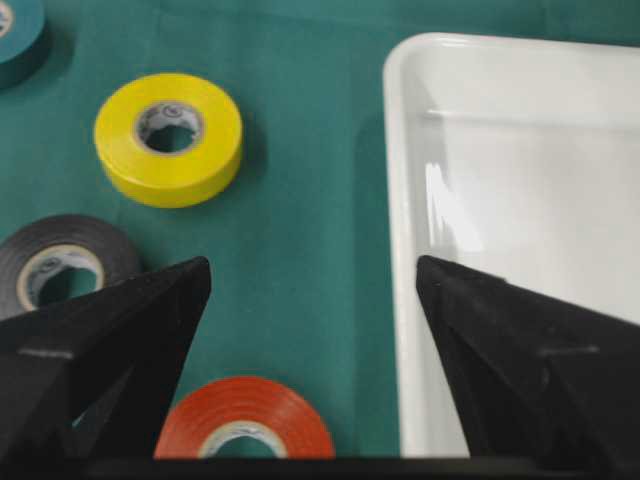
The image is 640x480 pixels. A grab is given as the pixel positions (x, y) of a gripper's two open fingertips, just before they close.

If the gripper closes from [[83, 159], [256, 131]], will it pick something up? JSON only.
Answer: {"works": true}

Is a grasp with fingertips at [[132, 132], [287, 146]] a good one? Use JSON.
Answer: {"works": false, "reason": "finger_hits_object"}

